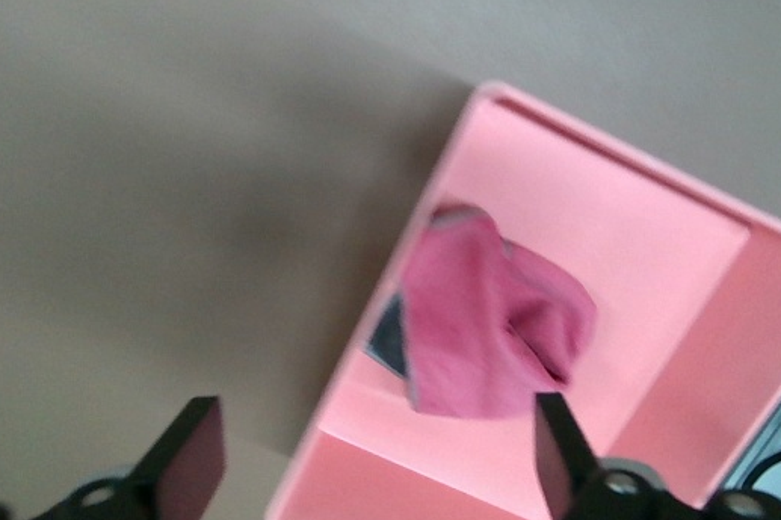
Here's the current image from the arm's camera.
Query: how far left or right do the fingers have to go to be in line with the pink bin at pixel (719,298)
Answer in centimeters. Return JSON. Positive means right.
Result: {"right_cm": 23.1}
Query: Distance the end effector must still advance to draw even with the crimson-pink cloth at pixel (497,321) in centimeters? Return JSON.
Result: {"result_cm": 21.3}
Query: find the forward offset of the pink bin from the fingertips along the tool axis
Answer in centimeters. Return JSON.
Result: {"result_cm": 25.2}
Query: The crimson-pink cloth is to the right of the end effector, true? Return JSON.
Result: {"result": true}
